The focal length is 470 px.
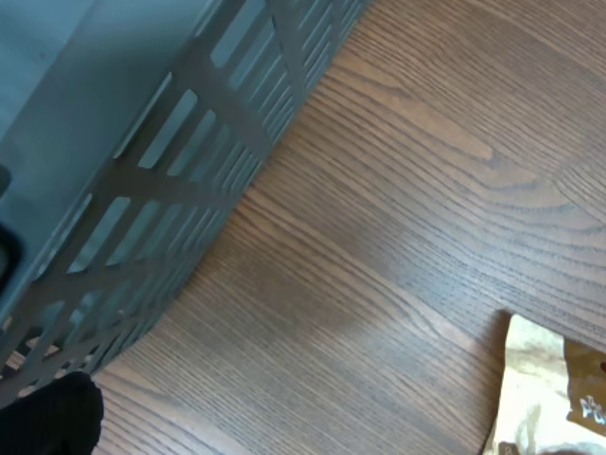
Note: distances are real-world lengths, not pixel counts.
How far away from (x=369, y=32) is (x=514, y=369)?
0.265 meters

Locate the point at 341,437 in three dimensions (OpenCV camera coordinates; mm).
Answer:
(29, 154, 340)

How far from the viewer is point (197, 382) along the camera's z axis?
352mm

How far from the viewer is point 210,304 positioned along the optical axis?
351mm

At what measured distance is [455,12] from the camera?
0.338m

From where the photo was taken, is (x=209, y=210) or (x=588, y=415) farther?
(x=588, y=415)

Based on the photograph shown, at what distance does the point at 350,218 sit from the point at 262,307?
0.092 meters

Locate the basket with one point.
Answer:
(65,161)

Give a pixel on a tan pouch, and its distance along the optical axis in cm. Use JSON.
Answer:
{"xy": [569, 392], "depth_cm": 28.9}

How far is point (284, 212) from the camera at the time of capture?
13.67 inches

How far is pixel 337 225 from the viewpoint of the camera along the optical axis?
0.343 metres

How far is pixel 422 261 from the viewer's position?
0.336 meters

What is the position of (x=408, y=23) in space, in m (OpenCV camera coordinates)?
(0.078, -0.151, 0.342)

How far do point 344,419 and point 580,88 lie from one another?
11.88 inches

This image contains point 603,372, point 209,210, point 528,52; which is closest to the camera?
point 209,210

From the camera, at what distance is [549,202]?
1.074 ft

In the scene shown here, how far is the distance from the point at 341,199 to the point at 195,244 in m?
0.114

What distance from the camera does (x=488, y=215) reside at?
332 mm
